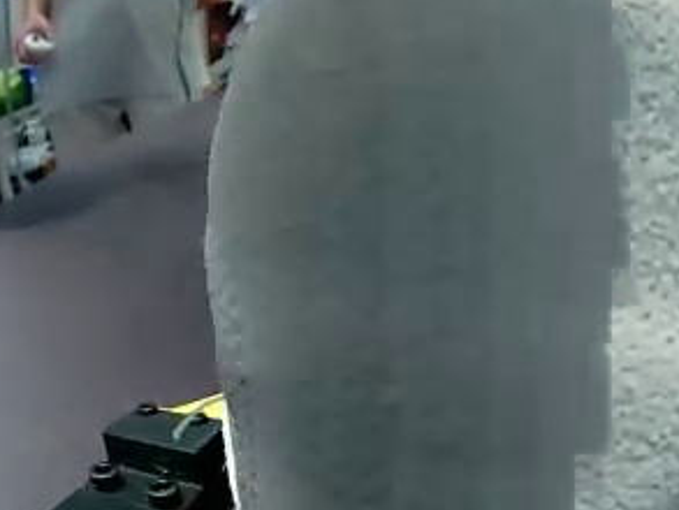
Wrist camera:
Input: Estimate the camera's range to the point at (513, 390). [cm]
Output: Around 4.7 cm.
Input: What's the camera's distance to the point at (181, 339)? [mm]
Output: Its depth is about 192 mm.
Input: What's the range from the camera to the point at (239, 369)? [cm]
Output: It's roughly 6.3 cm from the lens.
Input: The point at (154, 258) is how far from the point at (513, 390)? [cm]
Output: Straight line: 24.8 cm.
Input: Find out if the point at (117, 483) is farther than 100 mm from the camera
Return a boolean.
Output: False
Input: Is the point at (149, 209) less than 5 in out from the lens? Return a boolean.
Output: False
